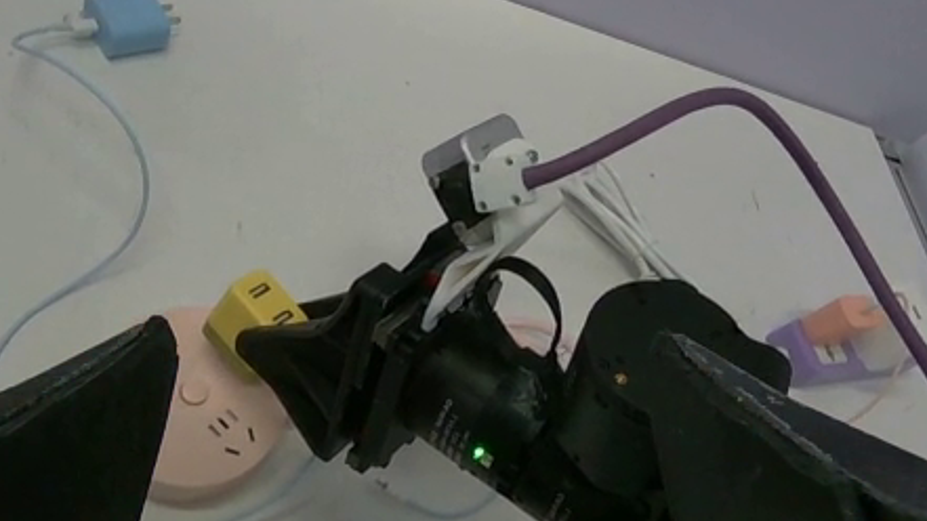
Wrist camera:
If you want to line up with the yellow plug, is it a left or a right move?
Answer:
Left.
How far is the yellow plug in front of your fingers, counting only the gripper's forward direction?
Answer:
About 0.159 meters.
